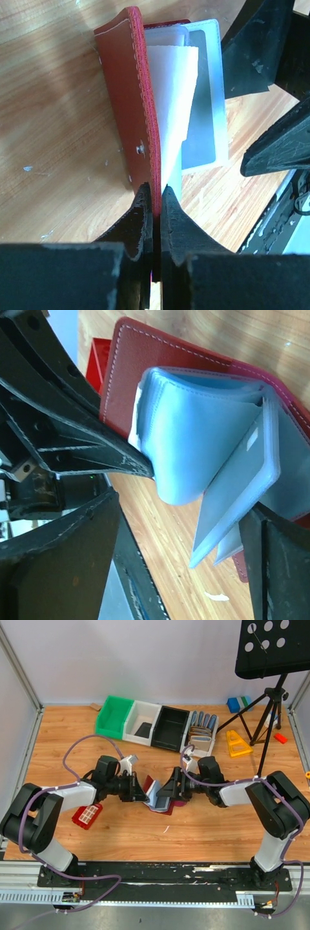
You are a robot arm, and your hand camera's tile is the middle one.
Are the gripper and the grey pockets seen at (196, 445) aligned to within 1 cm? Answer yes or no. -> no
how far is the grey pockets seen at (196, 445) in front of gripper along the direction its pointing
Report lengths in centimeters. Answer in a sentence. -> Only counting the approach direction, the grey pockets seen at (196, 445) is forward of the fingertip plane by 1.5 cm.
